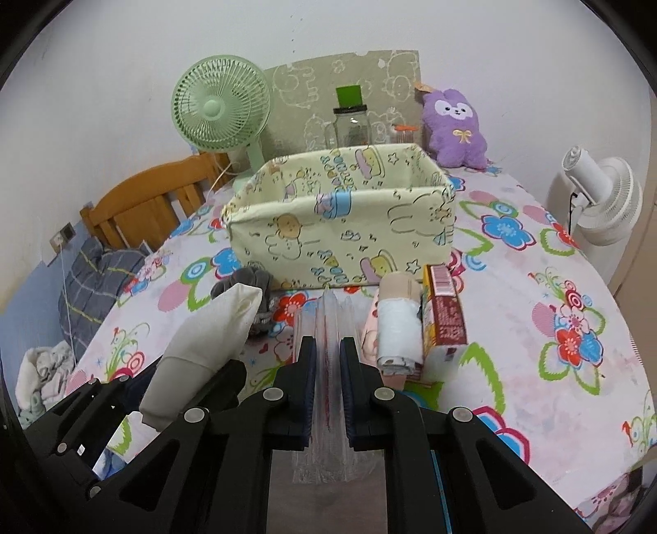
How much more remote from the camera is the green fan @ column 220, row 107 than the pale yellow cartoon-print fabric bin @ column 340, row 222? Tell me briefly.
I'd say 6.3 in.
Which one is more distant from the lens: the small carton @ column 445, row 321 or the purple plush @ column 453, row 127? Tell me briefly.
The purple plush is more distant.
Which object, the spot at pixel column 364, row 484 or the spot at pixel column 275, row 457, has more distance to the camera? Tell me briefly.
The spot at pixel column 275, row 457 is the more distant one.
I want to know how far the pale yellow cartoon-print fabric bin @ column 340, row 222 is from the purple plush @ column 453, row 127. Tell me briefly.
It comes to 17.0 in.
whats closer to the camera the spot at pixel column 300, row 444 or the spot at pixel column 485, row 384
Tell me briefly.
The spot at pixel column 300, row 444, I think.
Compared to the spot at pixel column 300, row 487, how much farther from the lens is the spot at pixel column 193, row 237? Tell me briefly.
That's about 11.3 in.
From this vantage point, how far off is the spot at pixel column 193, row 237? Tell me briefly.
That's 16.0 in.
